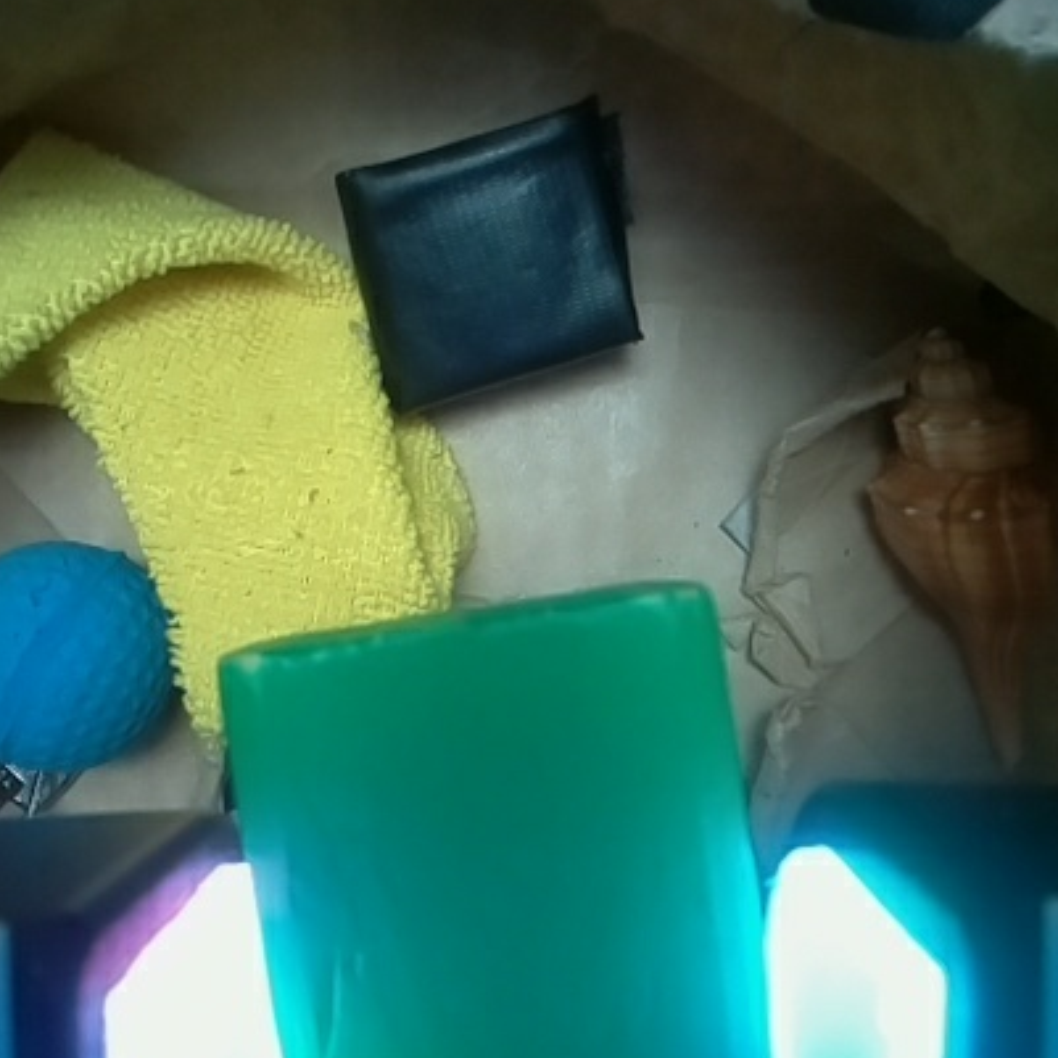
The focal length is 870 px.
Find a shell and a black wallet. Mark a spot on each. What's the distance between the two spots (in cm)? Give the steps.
Shell: at (964, 484), depth ≈ 14.7 cm
Black wallet: at (492, 246), depth ≈ 14.7 cm
Difference across the image ≈ 9.1 cm
Depth difference = 14.7 - 14.7 = 0.0 cm
Straight-line distance = √(difference across the image² + depth difference²) = √(9.1² + 0.0²) = 9.1 cm
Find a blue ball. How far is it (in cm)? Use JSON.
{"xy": [54, 658], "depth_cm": 13.5}
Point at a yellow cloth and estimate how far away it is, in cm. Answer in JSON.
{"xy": [251, 418], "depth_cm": 14.7}
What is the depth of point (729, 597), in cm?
17.6
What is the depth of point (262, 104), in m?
0.150
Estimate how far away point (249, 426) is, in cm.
14.6
